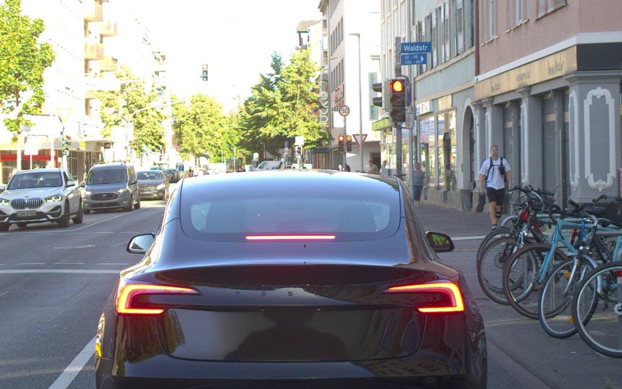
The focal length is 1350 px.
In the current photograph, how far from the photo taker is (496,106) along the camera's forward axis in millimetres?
38846

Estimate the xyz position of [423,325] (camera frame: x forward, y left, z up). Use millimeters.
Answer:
(5905, -489, -568)

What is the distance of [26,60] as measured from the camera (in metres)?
44.7

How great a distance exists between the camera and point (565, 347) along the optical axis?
10858mm

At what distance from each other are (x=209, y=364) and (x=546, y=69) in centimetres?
2656

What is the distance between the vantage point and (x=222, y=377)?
5.63 meters

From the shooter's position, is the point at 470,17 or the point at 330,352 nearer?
the point at 330,352

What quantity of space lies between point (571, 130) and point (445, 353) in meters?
24.9

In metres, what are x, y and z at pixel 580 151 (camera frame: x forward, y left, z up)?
(30.16, -6.02, 0.94)

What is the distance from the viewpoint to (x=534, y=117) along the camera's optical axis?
107 ft

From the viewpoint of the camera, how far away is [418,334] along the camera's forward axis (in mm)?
5689

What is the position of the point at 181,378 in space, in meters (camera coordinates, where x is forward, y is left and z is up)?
(5.76, 0.55, -0.78)

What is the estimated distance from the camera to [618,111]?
27.1 meters

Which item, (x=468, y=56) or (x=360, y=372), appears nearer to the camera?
(x=360, y=372)

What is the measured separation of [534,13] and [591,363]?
78.2 feet

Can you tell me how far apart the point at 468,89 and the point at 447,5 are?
580 centimetres

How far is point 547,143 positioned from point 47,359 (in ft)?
76.9

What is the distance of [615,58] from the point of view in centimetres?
2707

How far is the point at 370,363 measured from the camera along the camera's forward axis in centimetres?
573

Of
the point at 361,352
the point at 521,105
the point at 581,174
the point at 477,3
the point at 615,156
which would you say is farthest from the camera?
the point at 477,3

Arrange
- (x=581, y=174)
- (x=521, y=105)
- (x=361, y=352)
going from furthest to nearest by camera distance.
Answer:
(x=521, y=105)
(x=581, y=174)
(x=361, y=352)

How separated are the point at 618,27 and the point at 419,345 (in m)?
22.5
